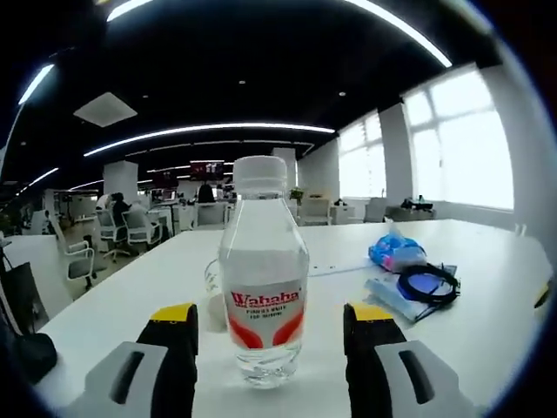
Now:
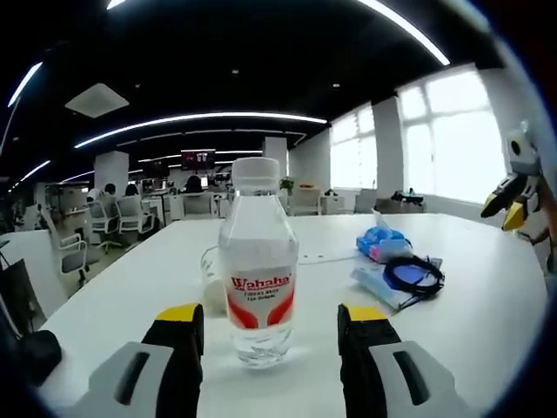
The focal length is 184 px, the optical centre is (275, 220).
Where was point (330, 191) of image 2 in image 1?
[339, 200]
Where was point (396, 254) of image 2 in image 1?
[410, 263]
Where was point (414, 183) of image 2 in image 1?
[423, 190]
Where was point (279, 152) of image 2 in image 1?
[288, 163]
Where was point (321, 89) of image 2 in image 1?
[327, 98]
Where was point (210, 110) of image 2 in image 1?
[218, 121]
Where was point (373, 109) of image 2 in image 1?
[380, 116]
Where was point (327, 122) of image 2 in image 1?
[335, 131]
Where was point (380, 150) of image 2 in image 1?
[388, 157]
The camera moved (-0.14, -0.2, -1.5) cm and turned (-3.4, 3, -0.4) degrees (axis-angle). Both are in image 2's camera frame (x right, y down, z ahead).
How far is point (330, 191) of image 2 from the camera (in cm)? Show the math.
Same point in image 1: (339, 200)
Lens distortion: small
Corrected for the turn = (339, 200) rotated by (3.4, -3, 0.4) degrees = (329, 190)
Shift in x = 329 − 330 = -1 px, too small to triangulate
Depth ≈ 386.3 cm
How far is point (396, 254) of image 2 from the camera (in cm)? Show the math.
Same point in image 1: (410, 263)
Lens distortion: too large to triangulate
Depth ≈ 32.0 cm
